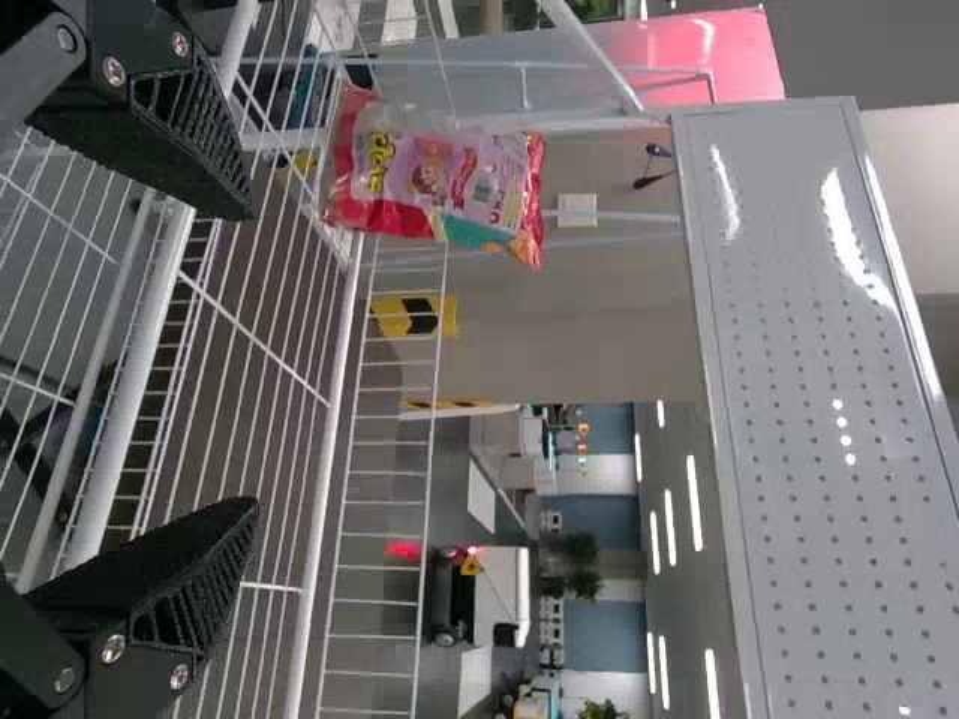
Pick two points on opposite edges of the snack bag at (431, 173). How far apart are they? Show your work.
Physical size: about 20.6 cm
Endpoints: (333, 153), (540, 196)
Size in pixels = sqrt((540 - 333)^2 + (196 - 153)^2) = 211 px
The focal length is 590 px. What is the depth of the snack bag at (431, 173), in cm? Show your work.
Depth = focal length * physical size / size in pixels = 590 * 20.6 / 211 = 57.6 cm
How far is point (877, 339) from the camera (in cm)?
51.8
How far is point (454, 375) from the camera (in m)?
2.177
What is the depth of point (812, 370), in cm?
51.3
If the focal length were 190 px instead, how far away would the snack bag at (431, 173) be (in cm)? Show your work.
Depth = focal length * physical size / size in pixels = 190 * 20.6 / 211 = 18.5 cm
